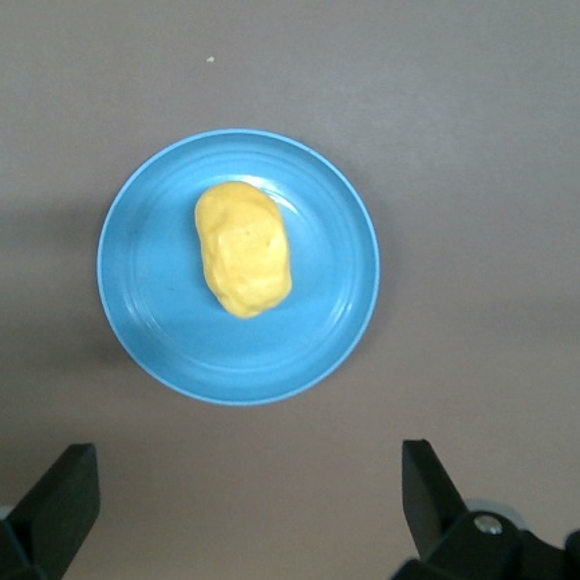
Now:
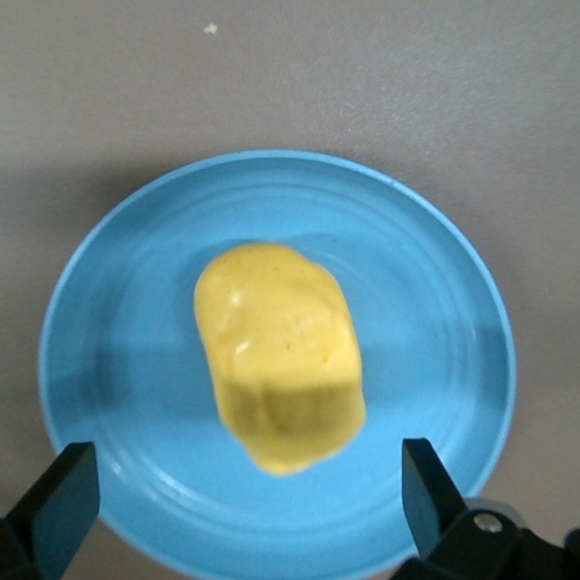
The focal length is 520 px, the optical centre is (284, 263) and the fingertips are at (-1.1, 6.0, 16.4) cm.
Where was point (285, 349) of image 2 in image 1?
[246, 235]
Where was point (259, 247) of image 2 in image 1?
[233, 182]
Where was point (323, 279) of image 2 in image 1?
[268, 200]
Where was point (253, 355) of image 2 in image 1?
[228, 238]
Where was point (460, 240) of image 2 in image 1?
[347, 185]
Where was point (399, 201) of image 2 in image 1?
[315, 163]
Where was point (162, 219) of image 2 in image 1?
[176, 169]
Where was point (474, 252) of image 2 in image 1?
[355, 193]
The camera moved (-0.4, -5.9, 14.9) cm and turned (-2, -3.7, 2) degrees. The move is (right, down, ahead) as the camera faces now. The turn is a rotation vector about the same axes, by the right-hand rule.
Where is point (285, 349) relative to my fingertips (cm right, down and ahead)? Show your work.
Match in image 1: (246, 235)
Lens distortion: small
Without the rotation = (246, 235) rotated by (2, 3.7, -2) degrees = (278, 218)
Shift in y = 218 − 349 = -131 px
Pixels from centre = 218 − 263 = -45 px
Depth = (focal length × move down − pixels from centre × move ahead) / shift = (520 × (-5.9) − (-45) × 14.9) / (-131) = (-3068 − (-670.5)) / (-131) = -2397.5 / (-131) = 18.3 cm
Right of the camera = (x − centre x) × depth / focal length = (285 − 284) × 18.3 / 520 = 0.0 cm
Down from the camera = (y − centre y) × depth / focal length = (349 − 263) × 18.3 / 520 = 3.0 cm
Offset = (right, down, depth) − fingertips = (0.0, 3.0, 18.3) − (-1.1, 6.0, 16.4) = (1.1, -3.0, 1.9) cm
If I closed now, would that point be between the fingertips? no
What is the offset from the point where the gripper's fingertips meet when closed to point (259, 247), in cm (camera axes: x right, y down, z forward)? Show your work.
Match in image 1: (233, 182)
Lens distortion: small
Without the rotation = (233, 182) rotated by (2, 3.7, -2) degrees = (263, 165)
Shift in y = 165 − 247 = -82 px
Pixels from centre = 165 − 263 = -98 px
Depth = (focal length × move down − pixels from centre × move ahead) / shift = (520 × (-5.9) − (-98) × 14.9) / (-82) = (-3068 − (-1460.2)) / (-82) = -1607.8 / (-82) = 19.6 cm
Right of the camera = (x − centre x) × depth / focal length = (259 − 284) × 19.6 / 520 = -0.9 cm
Down from the camera = (y − centre y) × depth / focal length = (247 − 263) × 19.6 / 520 = -0.6 cm
Offset = (right, down, depth) − fingertips = (-0.9, -0.6, 19.6) − (-1.1, 6.0, 16.4) = (0.2, -6.6, 3.2) cm
If I closed now, would that point be between the fingertips? no
